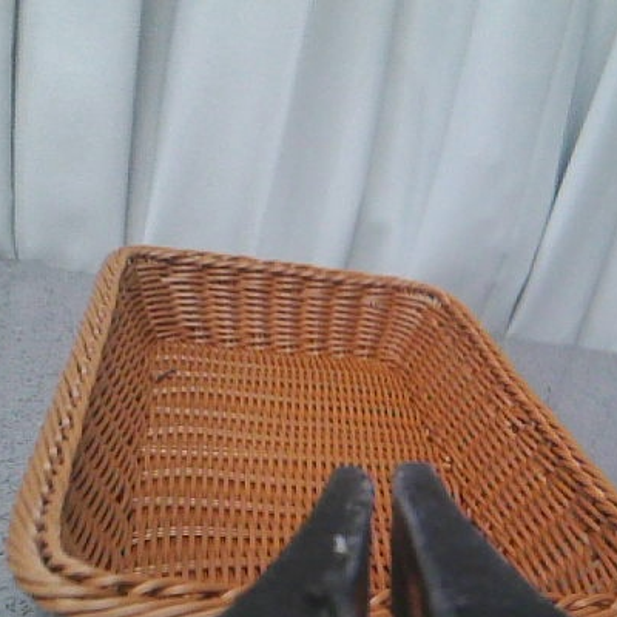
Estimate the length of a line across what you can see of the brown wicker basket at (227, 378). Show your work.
True size ≈ 24.6 cm
Edges: (30, 463), (583, 454)
Size in pixels = sqrt((583 - 30)^2 + (463 - 454)^2) = 553 px
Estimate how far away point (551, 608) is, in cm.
7.3
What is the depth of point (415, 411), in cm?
49.6
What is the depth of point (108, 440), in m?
0.34
